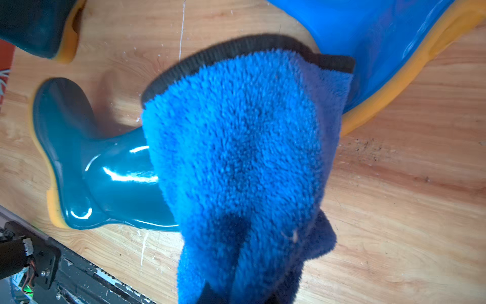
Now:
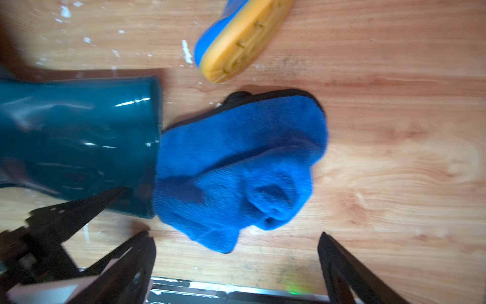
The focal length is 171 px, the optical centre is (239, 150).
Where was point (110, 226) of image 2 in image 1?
[163, 256]
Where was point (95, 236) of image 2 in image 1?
[147, 261]
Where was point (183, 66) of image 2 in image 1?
hidden
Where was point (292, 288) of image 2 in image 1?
out of view
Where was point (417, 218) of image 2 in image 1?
out of view
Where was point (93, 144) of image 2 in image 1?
hidden
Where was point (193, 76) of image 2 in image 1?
hidden
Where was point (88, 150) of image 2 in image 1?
hidden
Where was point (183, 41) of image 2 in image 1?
hidden
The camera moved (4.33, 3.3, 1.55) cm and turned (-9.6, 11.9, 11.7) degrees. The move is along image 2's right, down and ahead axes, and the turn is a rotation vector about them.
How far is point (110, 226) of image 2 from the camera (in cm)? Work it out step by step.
Same point in image 1: (163, 256)
Lens distortion: small, but non-square pixels can throw off triangulation
Depth by eye ≈ 25.3 cm
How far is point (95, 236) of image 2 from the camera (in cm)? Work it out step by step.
Same point in image 1: (147, 261)
Lens distortion: small, but non-square pixels can throw off triangulation
Depth by eye ≈ 25.8 cm
